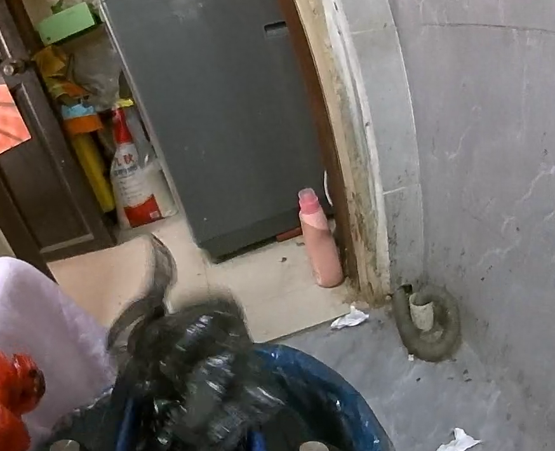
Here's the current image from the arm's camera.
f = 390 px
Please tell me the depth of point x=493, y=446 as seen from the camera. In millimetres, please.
Approximately 500 millimetres.
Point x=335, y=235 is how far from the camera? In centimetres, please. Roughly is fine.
Approximately 92 centimetres.
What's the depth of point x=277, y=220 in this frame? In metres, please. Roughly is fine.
Approximately 1.13 metres.
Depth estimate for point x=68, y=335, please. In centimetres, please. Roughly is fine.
Approximately 33 centimetres.
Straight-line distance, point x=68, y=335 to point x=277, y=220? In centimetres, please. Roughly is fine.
Approximately 83 centimetres.
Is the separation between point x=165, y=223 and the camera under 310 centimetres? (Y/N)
Y.
